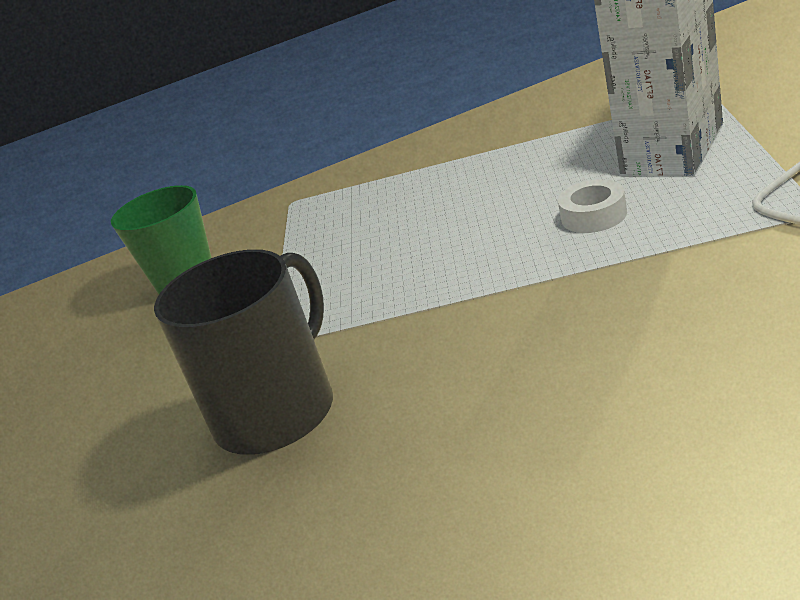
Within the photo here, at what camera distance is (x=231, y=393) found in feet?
1.958

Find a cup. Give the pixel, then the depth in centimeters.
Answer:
[166, 237], 79.4 centimeters

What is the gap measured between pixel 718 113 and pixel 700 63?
0.073 metres

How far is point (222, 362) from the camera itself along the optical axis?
58.4 centimetres

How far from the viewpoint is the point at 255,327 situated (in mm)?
579

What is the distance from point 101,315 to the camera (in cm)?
84.4

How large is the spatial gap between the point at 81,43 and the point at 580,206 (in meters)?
3.391

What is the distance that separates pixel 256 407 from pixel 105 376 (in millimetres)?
207

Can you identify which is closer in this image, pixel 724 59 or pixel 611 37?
pixel 611 37

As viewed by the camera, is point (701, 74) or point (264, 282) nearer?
point (264, 282)

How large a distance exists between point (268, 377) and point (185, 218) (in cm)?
25.3

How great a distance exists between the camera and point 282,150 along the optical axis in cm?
295.0

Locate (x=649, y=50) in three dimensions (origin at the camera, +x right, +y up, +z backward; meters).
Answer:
(0.191, 0.191, -0.734)

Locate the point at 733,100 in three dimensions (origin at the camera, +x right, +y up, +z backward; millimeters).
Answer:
(307, 184, -881)

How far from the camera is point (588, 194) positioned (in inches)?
30.46

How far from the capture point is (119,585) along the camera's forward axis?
1.817 feet

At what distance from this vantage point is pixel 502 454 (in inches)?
22.20

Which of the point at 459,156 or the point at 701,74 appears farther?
the point at 459,156
